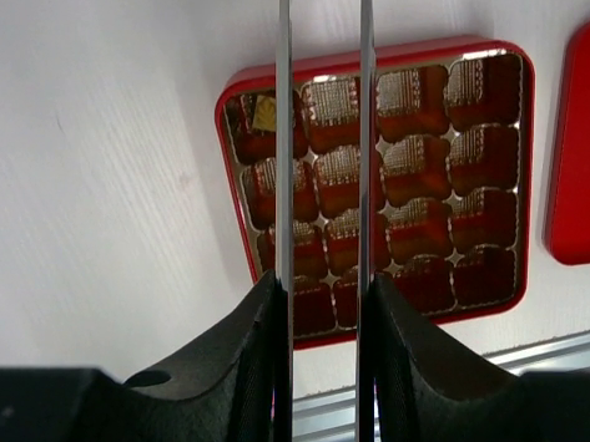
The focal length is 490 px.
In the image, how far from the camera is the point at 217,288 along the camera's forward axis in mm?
384

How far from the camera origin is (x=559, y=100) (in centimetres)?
33.0

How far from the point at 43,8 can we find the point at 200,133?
114 mm

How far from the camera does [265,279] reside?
13.5 cm

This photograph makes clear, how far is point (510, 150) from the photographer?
0.293 meters

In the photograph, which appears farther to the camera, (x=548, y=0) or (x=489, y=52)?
(x=548, y=0)

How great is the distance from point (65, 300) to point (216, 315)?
11.3 centimetres

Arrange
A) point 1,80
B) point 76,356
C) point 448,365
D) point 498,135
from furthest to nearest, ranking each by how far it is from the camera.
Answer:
1. point 76,356
2. point 1,80
3. point 498,135
4. point 448,365

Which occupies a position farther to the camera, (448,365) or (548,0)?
(548,0)

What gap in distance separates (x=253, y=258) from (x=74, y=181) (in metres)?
0.137

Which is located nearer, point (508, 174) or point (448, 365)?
point (448, 365)

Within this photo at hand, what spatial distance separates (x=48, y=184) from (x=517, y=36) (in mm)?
330

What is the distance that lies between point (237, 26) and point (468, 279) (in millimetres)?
239

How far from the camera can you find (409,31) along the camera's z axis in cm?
30.9

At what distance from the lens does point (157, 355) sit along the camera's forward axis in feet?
1.340

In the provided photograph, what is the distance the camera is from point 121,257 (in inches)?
14.53

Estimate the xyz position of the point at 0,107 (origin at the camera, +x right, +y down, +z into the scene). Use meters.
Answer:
(-0.185, -0.071, 0.322)

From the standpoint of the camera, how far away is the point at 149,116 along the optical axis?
327 millimetres

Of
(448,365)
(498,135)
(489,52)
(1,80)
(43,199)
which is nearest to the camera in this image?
(448,365)

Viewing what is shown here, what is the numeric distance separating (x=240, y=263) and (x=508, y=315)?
0.232m

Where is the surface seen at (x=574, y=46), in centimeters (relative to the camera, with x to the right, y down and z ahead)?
(18.6, -11.7, 31.0)

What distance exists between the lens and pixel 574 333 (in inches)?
16.43

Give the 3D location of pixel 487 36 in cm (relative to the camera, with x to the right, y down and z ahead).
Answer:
(12.6, -12.1, 31.1)
